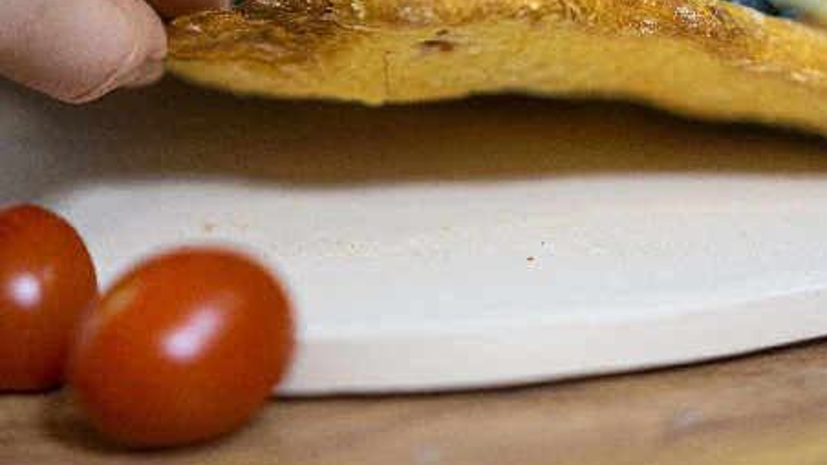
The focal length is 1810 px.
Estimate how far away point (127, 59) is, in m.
0.250
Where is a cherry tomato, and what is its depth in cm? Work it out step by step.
Pixel: (182, 348)
Endpoints: (79, 407), (282, 290)
Size in the image = sqrt((282 - 79)^2 + (407 - 290)^2) = 234 px
Physical size: about 3.0 cm
Distance = focal length * physical size / size in the image = 1810 * 3.0 / 234 = 23.2 cm
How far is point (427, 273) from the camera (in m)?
0.264
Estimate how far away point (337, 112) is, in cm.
31.9
